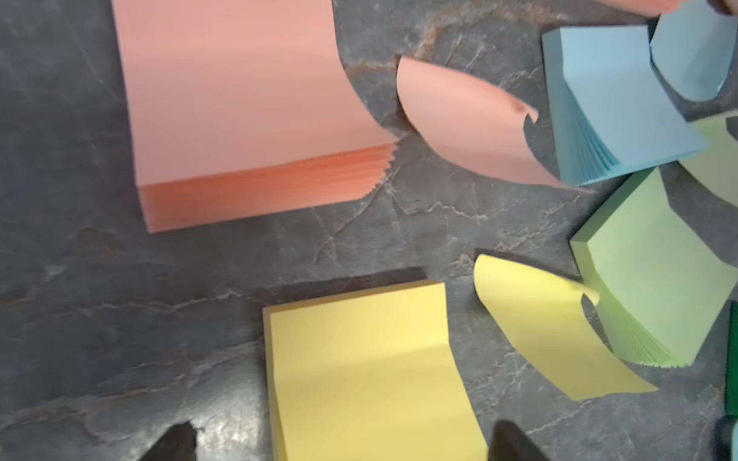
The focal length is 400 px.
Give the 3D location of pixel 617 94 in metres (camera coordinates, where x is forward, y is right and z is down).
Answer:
(0.222, 0.128, -0.067)

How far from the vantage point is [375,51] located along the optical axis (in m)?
0.172

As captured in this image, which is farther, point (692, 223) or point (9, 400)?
point (692, 223)

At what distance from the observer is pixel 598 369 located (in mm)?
208

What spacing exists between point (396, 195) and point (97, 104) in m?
0.116

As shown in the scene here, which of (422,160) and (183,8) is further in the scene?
(422,160)

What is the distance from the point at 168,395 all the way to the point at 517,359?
16.1 centimetres

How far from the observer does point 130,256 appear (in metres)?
0.128

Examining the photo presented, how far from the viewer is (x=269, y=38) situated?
0.143 meters

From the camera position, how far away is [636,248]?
0.784ft

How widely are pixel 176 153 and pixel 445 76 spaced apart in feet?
0.409

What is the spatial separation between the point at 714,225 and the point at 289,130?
12.59 inches

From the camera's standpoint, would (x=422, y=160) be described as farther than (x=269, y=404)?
Yes

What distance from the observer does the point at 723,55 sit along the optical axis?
0.287 meters

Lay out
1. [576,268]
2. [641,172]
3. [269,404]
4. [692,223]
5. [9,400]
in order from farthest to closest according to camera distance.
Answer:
[692,223] → [641,172] → [576,268] → [269,404] → [9,400]

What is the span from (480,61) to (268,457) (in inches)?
7.35

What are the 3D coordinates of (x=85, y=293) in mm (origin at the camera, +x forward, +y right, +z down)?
(121, -90, 19)

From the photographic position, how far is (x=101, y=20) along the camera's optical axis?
0.402ft

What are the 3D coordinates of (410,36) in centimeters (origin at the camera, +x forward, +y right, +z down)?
(18.1, 1.8, -8.1)

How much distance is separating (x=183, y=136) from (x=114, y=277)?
0.051m

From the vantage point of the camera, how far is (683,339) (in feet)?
0.733

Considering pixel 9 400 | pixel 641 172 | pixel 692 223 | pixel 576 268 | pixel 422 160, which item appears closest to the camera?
pixel 9 400

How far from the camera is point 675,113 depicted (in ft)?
0.781
